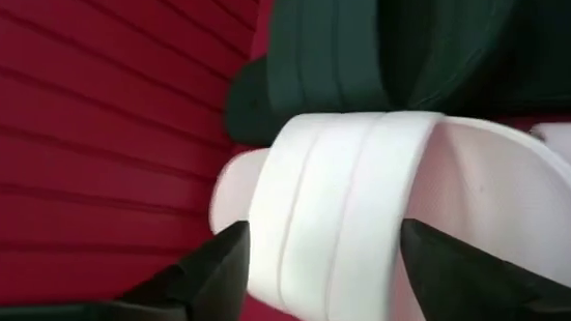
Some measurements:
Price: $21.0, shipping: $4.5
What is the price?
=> $21.0
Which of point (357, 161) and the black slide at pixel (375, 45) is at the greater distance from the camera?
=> Probably the black slide at pixel (375, 45).
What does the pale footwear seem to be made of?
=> Rubber or foam
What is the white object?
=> It looks like a slide sandal.
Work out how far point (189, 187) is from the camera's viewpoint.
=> It's roughly 28.9cm from the lens.
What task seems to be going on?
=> Gripping or moving footwear
